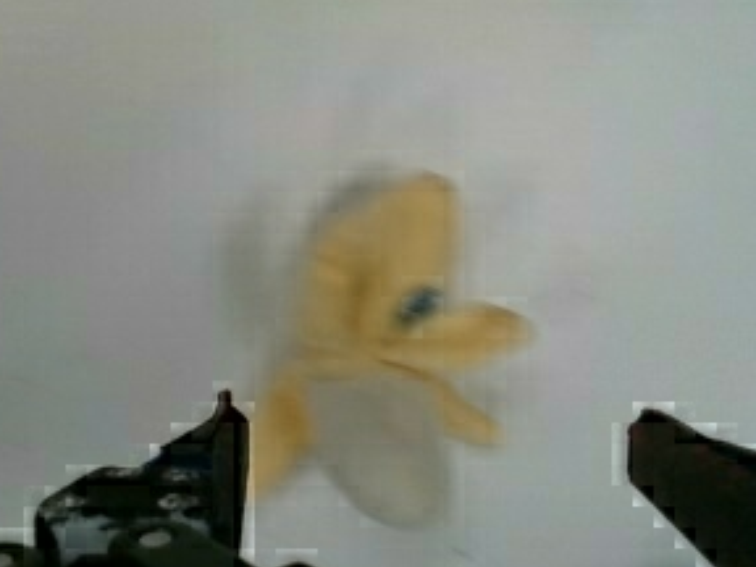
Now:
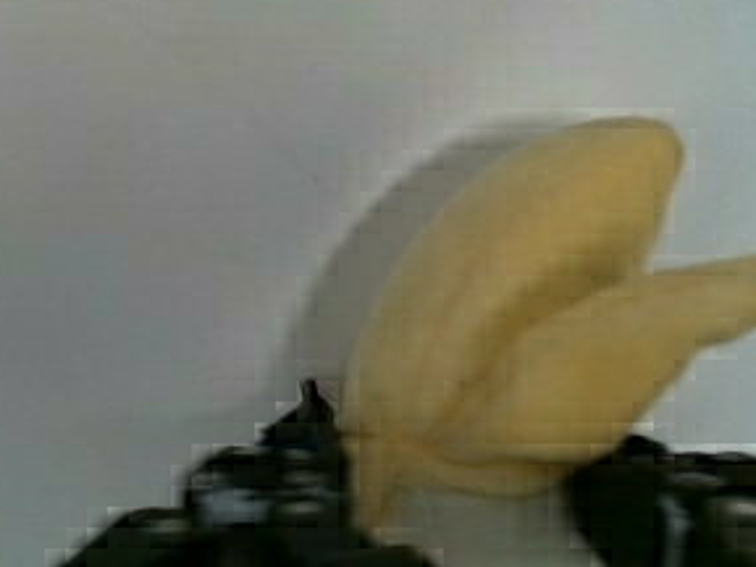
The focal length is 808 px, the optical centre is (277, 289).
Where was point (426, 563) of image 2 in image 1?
on the gripper
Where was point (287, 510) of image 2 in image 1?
on the gripper
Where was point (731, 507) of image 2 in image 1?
on the gripper
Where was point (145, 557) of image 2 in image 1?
on the gripper
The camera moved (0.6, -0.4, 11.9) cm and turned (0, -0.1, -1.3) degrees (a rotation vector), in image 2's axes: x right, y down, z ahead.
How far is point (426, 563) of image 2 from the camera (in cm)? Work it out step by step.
In image 1: it moves with the camera, so can't triangulate
Depth ~ 8.8 cm
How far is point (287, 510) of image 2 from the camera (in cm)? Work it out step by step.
In image 1: it moves with the camera, so can't triangulate
Depth ~ 10.9 cm
